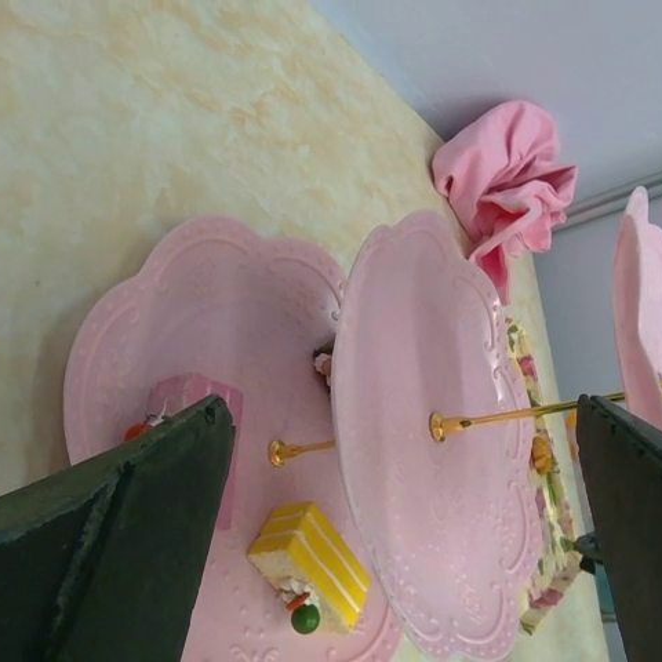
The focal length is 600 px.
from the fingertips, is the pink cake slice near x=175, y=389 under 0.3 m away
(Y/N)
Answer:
Y.
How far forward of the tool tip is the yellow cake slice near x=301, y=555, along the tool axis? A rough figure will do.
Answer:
2 cm.
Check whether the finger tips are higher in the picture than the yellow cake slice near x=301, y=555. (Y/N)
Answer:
Y.
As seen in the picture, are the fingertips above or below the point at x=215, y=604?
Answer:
Above.
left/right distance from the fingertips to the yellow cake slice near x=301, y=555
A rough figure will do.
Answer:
Left: 5 cm.
